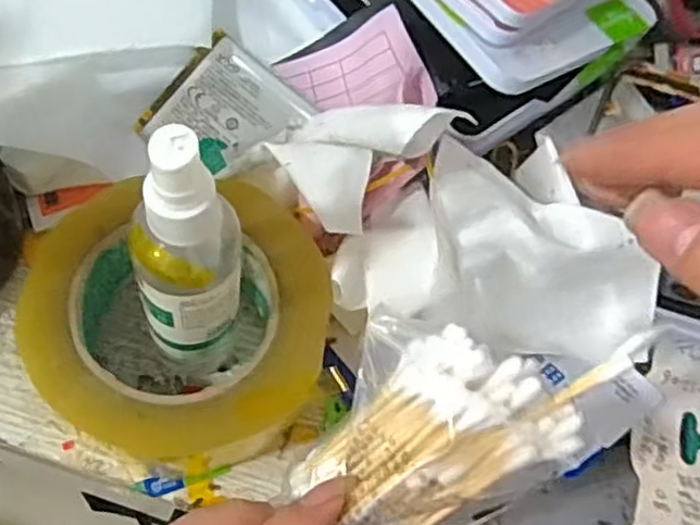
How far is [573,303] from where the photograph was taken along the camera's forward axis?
32.2cm

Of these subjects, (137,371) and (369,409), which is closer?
(369,409)

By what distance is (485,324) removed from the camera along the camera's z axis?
1.039 ft

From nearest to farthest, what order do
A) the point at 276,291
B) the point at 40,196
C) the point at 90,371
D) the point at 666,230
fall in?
the point at 666,230 → the point at 90,371 → the point at 276,291 → the point at 40,196

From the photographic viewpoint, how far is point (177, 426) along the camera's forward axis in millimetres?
255

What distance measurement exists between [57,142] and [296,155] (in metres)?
0.12

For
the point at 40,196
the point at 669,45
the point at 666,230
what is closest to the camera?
the point at 666,230

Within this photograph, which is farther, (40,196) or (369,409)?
(40,196)

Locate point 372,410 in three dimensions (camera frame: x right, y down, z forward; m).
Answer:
(0.006, 0.047, 0.234)

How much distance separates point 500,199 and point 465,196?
0.53 inches

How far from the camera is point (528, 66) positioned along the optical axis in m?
0.31

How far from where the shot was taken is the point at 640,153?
0.746 feet

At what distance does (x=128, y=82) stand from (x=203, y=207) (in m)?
0.16

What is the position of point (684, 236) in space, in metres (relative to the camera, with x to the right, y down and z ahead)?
(0.084, -0.006, 0.218)

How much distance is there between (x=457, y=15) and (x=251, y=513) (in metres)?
0.21

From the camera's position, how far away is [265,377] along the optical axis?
0.27 metres

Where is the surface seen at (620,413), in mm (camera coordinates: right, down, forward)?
(103, 61, 316)

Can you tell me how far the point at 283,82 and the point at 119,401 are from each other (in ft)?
0.58

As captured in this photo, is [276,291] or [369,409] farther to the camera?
[276,291]

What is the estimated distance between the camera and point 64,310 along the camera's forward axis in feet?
0.88

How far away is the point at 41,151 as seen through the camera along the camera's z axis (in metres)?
0.32

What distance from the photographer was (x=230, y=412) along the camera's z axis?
0.26 metres

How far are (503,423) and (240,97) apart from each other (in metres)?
0.20
